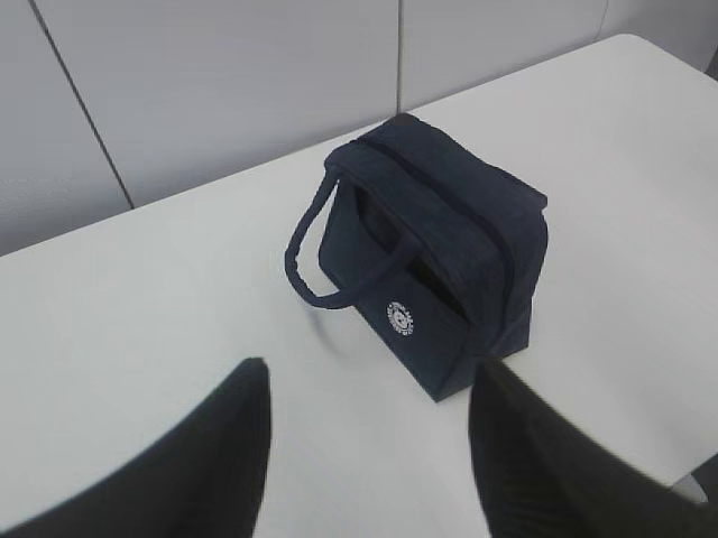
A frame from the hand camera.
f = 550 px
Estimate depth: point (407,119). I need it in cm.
The camera is 50.4 cm from point (407,119).
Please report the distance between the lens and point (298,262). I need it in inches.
That's 25.2 in.
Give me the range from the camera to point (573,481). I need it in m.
The depth is 0.074 m.
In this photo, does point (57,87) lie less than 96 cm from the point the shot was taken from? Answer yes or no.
Yes
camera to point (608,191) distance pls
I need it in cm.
Estimated at 70.4 cm.
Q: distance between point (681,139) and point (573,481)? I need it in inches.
Close to 32.6 in.
